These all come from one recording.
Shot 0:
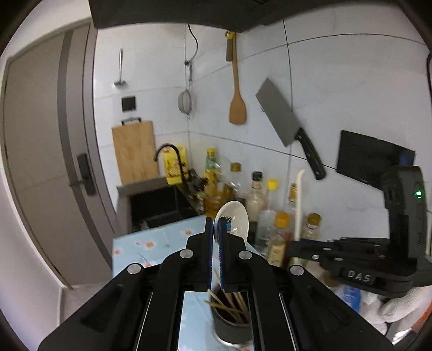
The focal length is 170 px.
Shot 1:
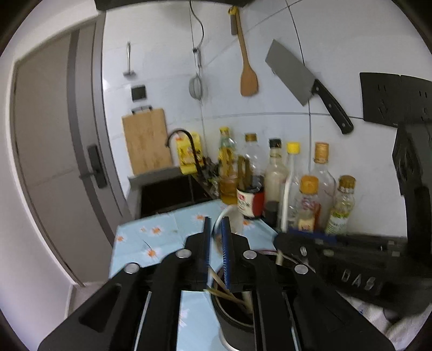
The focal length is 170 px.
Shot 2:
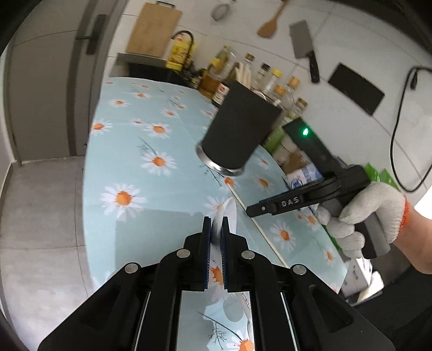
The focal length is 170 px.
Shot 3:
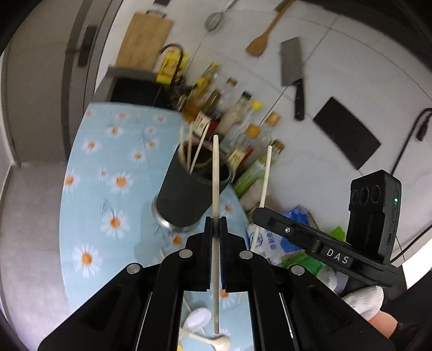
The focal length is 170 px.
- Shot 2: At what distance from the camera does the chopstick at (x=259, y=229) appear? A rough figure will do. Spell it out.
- Eleven inches.
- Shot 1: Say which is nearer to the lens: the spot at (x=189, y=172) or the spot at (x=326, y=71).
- The spot at (x=326, y=71).
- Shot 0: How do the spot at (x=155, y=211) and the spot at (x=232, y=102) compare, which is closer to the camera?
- The spot at (x=232, y=102).
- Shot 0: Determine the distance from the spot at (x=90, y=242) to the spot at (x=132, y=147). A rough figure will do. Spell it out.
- Thirty-two inches.
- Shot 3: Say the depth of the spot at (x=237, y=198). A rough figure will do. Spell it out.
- Nineteen inches.
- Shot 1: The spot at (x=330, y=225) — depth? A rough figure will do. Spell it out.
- Ten inches.
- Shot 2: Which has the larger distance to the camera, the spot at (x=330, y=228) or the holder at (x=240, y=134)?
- The holder at (x=240, y=134).
